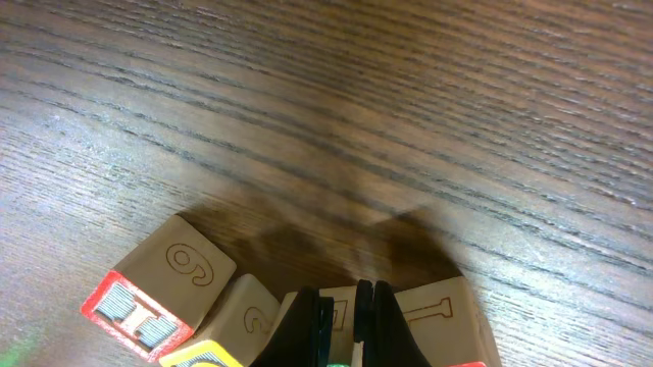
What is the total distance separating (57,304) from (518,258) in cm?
20.4

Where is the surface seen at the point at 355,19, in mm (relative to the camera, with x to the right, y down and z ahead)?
(8, -39, 79)

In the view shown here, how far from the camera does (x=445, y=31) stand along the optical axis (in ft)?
0.25

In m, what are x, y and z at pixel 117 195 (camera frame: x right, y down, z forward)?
(-0.075, 0.005, 0.120)

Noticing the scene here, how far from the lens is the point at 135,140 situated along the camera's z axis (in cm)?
10.8

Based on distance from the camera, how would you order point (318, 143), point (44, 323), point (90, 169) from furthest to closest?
point (44, 323) → point (90, 169) → point (318, 143)

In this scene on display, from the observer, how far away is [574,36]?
0.07 meters

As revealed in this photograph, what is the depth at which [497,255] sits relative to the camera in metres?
0.10

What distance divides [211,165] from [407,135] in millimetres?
61

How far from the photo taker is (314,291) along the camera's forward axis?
3.35 inches

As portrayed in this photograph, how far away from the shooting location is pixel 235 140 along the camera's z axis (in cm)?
10.0

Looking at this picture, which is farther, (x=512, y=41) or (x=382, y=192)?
(x=382, y=192)

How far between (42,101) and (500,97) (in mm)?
140

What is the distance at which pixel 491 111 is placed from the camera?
8.2cm

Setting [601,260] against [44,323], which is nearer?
[601,260]

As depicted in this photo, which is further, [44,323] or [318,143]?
[44,323]

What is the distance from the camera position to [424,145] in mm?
89

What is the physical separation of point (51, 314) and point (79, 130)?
4.57 inches

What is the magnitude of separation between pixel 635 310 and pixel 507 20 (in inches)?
3.70

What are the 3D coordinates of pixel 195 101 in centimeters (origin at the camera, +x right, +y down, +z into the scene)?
(-3.8, -2.4, 9.7)

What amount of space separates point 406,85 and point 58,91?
0.358ft

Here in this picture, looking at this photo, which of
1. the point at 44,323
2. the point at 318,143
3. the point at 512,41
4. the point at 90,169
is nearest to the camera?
the point at 512,41

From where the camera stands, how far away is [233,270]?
120 mm
